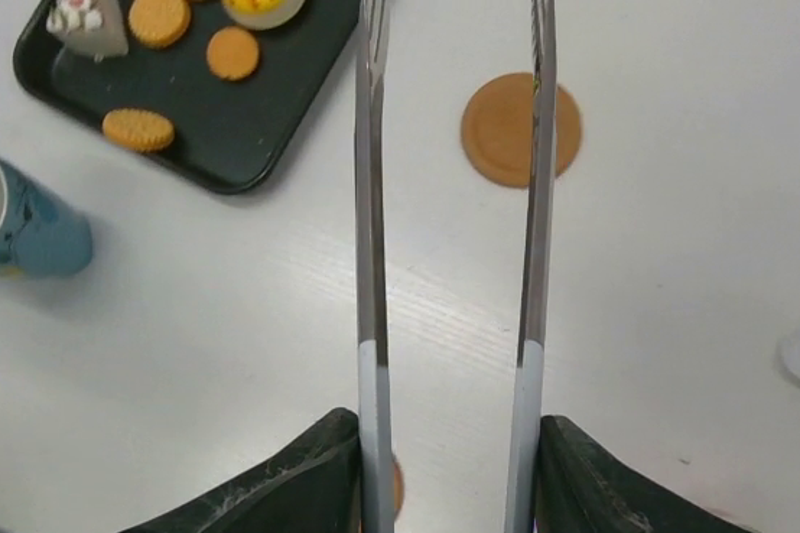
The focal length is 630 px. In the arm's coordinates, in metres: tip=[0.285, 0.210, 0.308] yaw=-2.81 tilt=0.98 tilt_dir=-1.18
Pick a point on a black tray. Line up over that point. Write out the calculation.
Black tray: at (236, 119)
Spot straight below the gripper: (489, 415)
Error right in the picture ≈ -0.202 m
Error up in the picture ≈ 0.229 m
Picture right, in the arm's axes = (cos(yaw), sin(yaw)) = (cos(-2.81), sin(-2.81)) = (-0.946, -0.326)
Picture up, in the arm's axes = (-sin(yaw), cos(yaw)) = (0.326, -0.946)
Move = error right × picture right + error up × picture up = -0.202 × (-0.946, -0.326) + 0.229 × (0.326, -0.946) = (0.266, -0.151) m
Goal = tip + move = (0.285, 0.210) + (0.266, -0.151) = (0.551, 0.059) m
Distance to move = √(0.266² + (-0.151)²) = 0.306 m
Lined up to begin with (within 0.02 m)? 0.306 ≥ 0.02, so no
